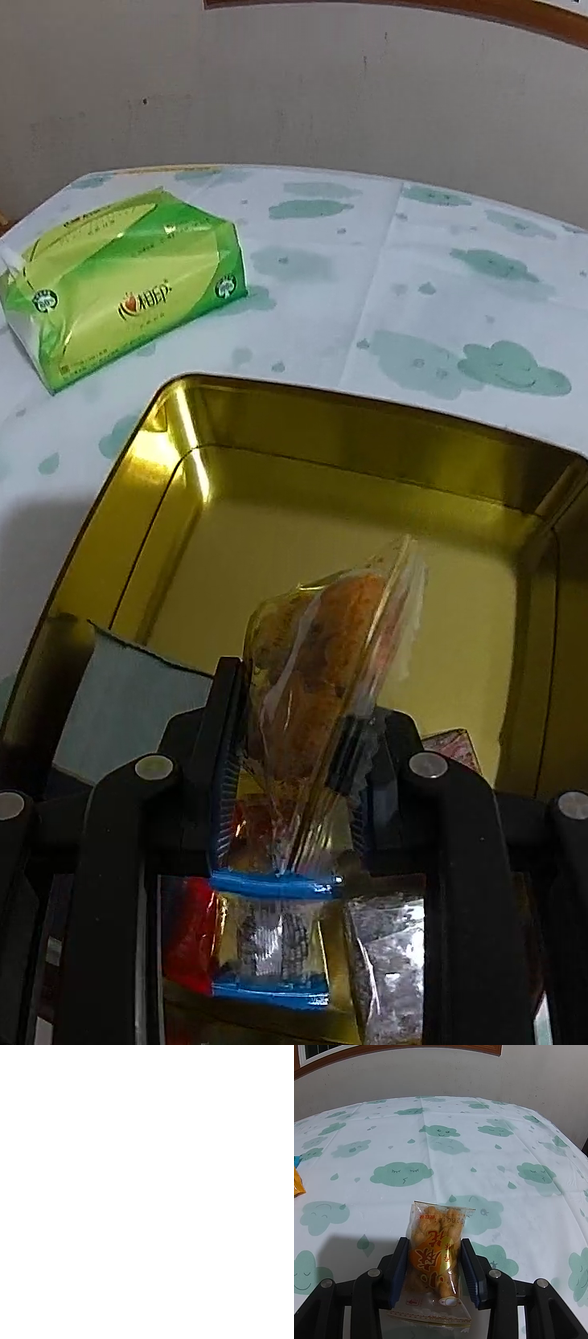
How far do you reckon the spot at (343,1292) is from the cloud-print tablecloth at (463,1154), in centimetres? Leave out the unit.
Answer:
20.5
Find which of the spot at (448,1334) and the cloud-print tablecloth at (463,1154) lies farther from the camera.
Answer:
cloud-print tablecloth at (463,1154)
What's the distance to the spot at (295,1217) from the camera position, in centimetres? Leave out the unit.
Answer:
13.1
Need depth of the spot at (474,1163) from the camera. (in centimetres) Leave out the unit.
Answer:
20.6
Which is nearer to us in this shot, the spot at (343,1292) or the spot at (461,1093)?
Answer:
spot at (343,1292)
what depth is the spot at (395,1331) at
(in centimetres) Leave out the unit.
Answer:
7.8
